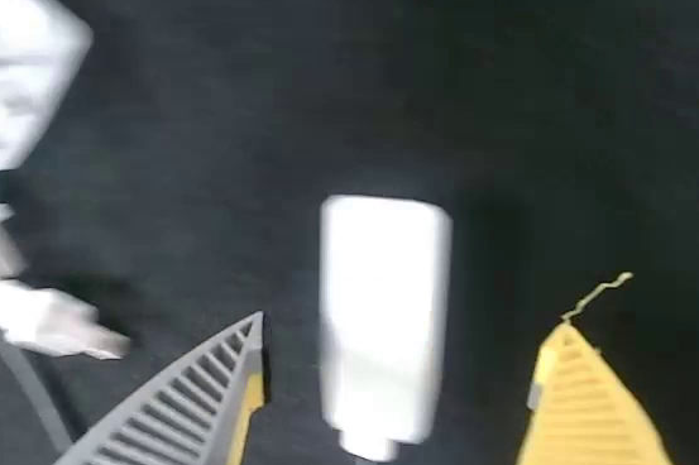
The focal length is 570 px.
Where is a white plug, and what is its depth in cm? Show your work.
Location: (49, 322)
Opposite edges: (20, 346), (35, 290)
Apparent span = sqrt((35 - 20)^2 + (346 - 290)^2) = 58 px
Real span: about 1.5 cm
Distance from the camera = focal length * real span / apparent span = 570 * 1.5 / 58 = 14.7 cm
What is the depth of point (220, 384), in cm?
10.9
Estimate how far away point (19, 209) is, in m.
0.168
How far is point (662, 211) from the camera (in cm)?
13.1
